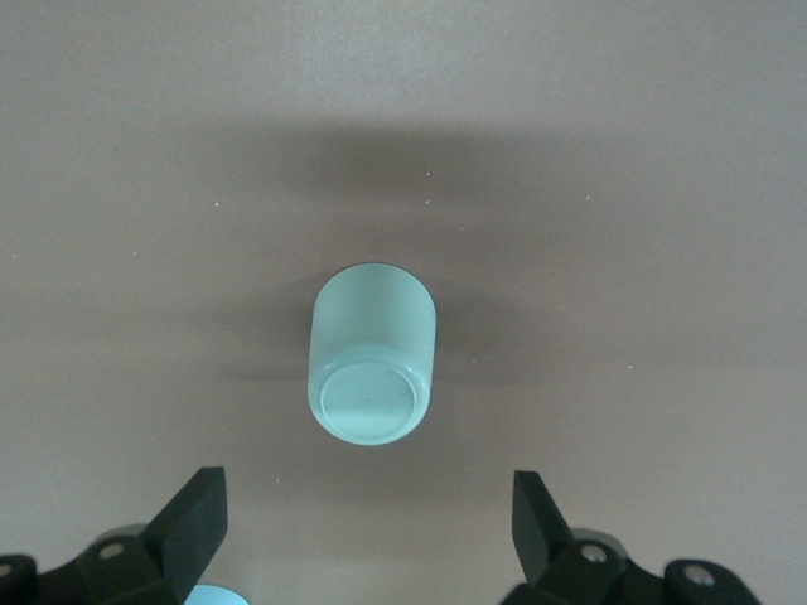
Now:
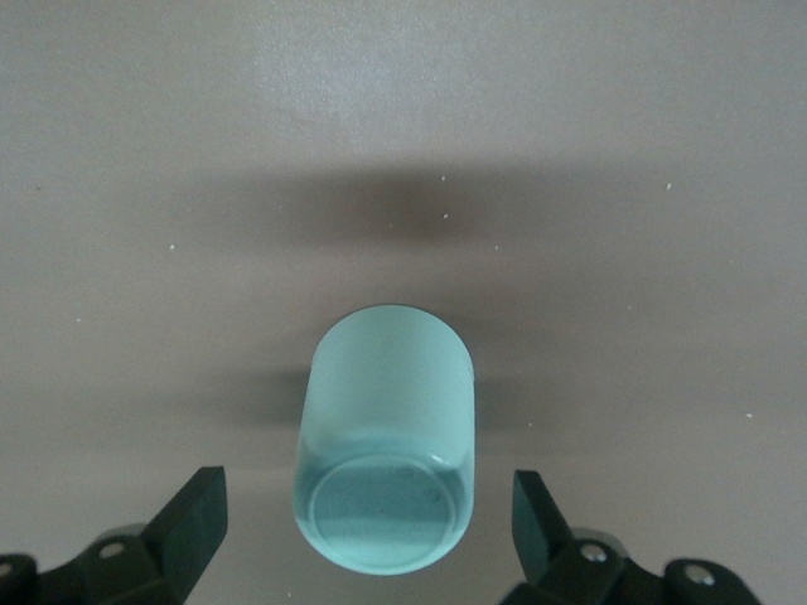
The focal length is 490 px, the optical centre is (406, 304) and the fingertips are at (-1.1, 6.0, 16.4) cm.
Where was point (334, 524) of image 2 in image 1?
[336, 407]
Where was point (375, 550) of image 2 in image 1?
[362, 425]
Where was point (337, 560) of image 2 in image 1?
[335, 432]
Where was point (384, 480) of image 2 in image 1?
[372, 378]
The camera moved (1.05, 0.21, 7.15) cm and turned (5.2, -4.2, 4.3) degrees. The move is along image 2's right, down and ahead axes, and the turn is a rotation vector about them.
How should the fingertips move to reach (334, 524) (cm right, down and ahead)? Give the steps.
Same point in image 1: (336, 407)
Lens distortion: small
Corrected for the turn = (336, 407) rotated by (-5.2, 4.2, -4.3) degrees = (381, 457)
Disparity in y = 457 - 524 = -67 px
Pixels from centre = 457 - 304 = 153 px
Depth = (focal length · move down - pixels from centre · move ahead) / disparity = (490 · 0.21 - 153 · 7.15) / (-67) = (102.9 - 1093.95) / (-67) = -991.05 / (-67) = 14.8 cm
Right of the camera = (x - centre x) · depth / focal length = (334 - 406) · 14.8 / 490 = -2.2 cm
Down from the camera = (y - centre y) · depth / focal length = (524 - 304) · 14.8 / 490 = 6.6 cm
Offset = (right, down, depth) - fingertips = (-2.2, 6.6, 14.8) - (-1.1, 6.0, 16.4) = (-1.1, 0.6, -1.6) cm
Between the fingers? yes
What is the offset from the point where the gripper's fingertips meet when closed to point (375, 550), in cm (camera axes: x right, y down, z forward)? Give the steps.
Same point in image 1: (362, 425)
Lens distortion: small
Corrected for the turn = (362, 425) rotated by (-5.2, 4.2, -4.3) degrees = (408, 475)
Disparity in y = 475 - 550 = -75 px
Pixels from centre = 475 - 304 = 171 px
Depth = (focal length · move down - pixels from centre · move ahead) / disparity = (490 · 0.21 - 171 · 7.15) / (-75) = (102.9 - 1222.65) / (-75) = -1119.75 / (-75) = 14.9 cm
Right of the camera = (x - centre x) · depth / focal length = (375 - 406) · 14.9 / 490 = -0.9 cm
Down from the camera = (y - centre y) · depth / focal length = (550 - 304) · 14.9 / 490 = 7.5 cm
Offset = (right, down, depth) - fingertips = (-0.9, 7.5, 14.9) - (-1.1, 6.0, 16.4) = (0.2, 1.5, -1.5) cm
Between the fingers? maybe
